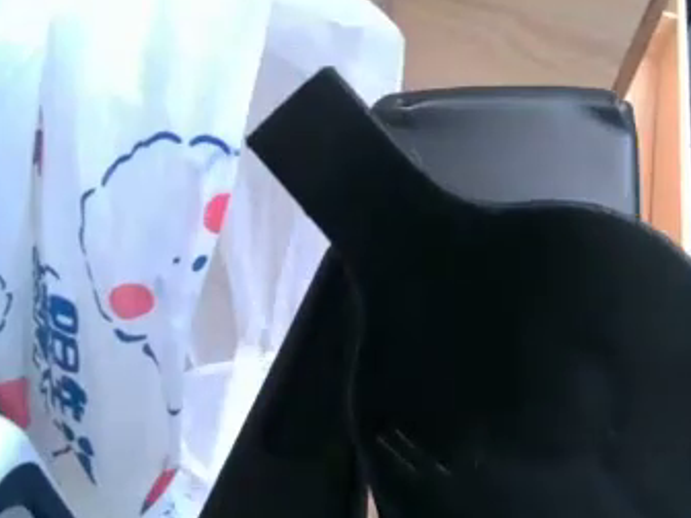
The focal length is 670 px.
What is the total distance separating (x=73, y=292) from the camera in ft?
0.735

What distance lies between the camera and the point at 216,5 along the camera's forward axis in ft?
0.616

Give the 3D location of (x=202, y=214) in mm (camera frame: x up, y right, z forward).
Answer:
(12, -40, 197)

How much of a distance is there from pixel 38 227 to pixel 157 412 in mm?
73

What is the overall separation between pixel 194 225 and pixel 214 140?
25 millimetres

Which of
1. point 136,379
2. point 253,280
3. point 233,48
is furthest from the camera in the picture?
point 253,280

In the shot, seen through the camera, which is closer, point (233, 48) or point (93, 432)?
point (233, 48)

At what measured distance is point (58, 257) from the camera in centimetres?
22.1

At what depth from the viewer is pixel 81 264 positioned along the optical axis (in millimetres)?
217

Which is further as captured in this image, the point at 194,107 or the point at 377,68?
the point at 377,68

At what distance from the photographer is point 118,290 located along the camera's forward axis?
0.214 m

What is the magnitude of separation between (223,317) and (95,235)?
9.11 inches

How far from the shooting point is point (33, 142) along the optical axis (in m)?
0.202

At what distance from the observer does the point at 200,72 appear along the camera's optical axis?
18.8cm

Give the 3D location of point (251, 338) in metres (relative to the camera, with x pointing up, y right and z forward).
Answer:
(-0.052, -0.060, 0.449)

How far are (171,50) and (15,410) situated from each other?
156 millimetres

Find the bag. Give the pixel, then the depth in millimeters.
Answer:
(116, 270), 210 millimeters

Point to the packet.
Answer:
[529, 151]

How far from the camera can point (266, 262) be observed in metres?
0.392
